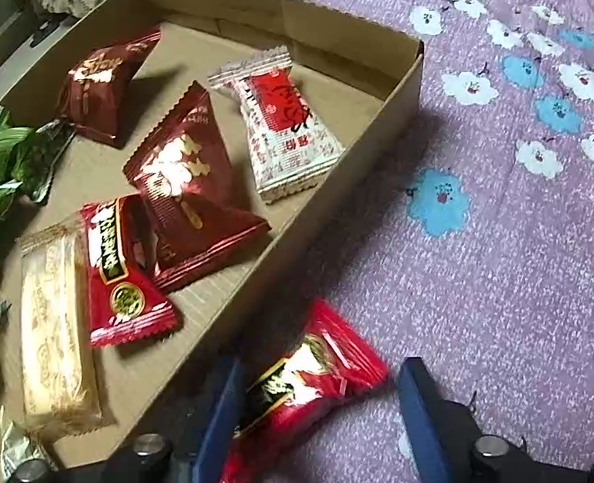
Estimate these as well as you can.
1. Which one is deeper in the image, the red snack packet near x=303, y=386 or the cardboard tray near x=398, y=105?
The cardboard tray is the farther one.
2. For this image, is the camera closer to the point at x=367, y=11 or not, when compared with the point at x=263, y=415? (yes/no)
No
3. For this photo, is the point at x=537, y=180 or the point at x=207, y=67 closer to the camera?
The point at x=537, y=180 is closest.
4. Please report the distance between the lens and the purple worktop near x=563, y=234. (Unit: cm)
I'd say 13.4 centimeters.
5. Depth reading at the point at x=537, y=152? (Unit: cm)
It's about 15.0 centimeters away.
6. Tell me how far into the scene the point at x=348, y=228 sits, measured from the camera. (Unit: cm)
The camera is 15.4 centimeters from the point at x=348, y=228.
7. Measure the straight-line distance from the cardboard tray near x=398, y=105 to the red snack packet near x=303, y=386. (Unit: cm)
Roughly 10.1 centimeters.
8. What depth does the camera see the point at x=590, y=404 at? (Unit: cm)
It's about 10.6 centimeters away.
